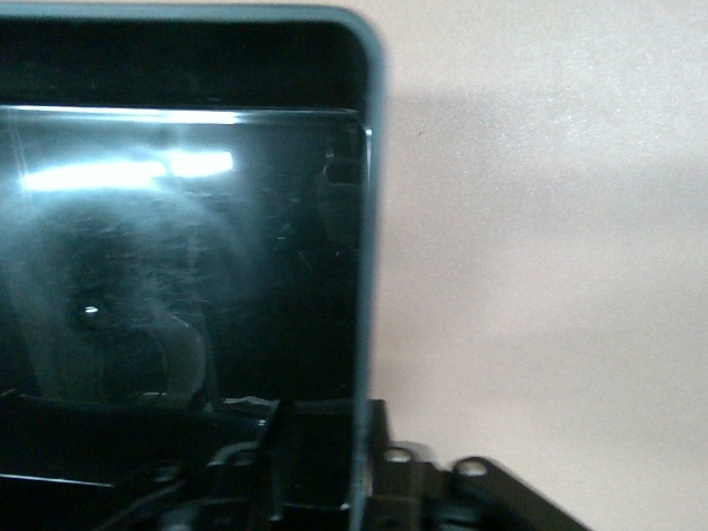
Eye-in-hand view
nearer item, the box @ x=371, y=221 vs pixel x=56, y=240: box @ x=371, y=221
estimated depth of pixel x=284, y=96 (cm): 17
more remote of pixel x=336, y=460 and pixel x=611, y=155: pixel x=336, y=460
